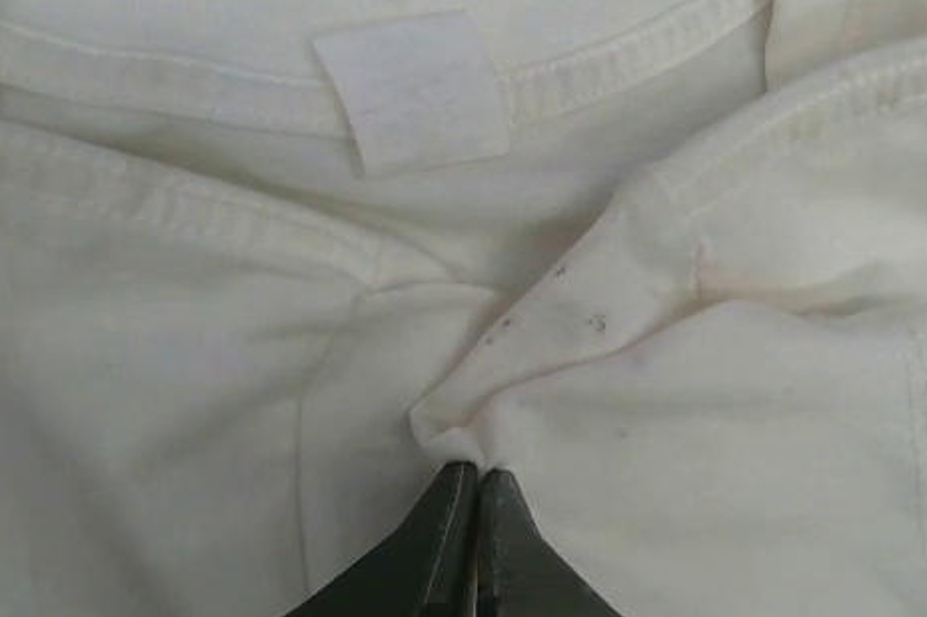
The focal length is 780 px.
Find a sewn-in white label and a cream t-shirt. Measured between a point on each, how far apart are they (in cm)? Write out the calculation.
Sewn-in white label: at (414, 78), depth ≈ 14.1 cm
Cream t-shirt: at (182, 352), depth ≈ 13.3 cm
Difference across the image ≈ 6.3 cm
Depth difference = 14.1 - 13.3 = 0.8 cm
Total distance = √(difference across the image² + depth difference²) = √(6.3² + 0.8²) = 6.4 cm
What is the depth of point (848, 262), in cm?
17.4
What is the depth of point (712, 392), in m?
0.16
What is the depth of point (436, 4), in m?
0.14
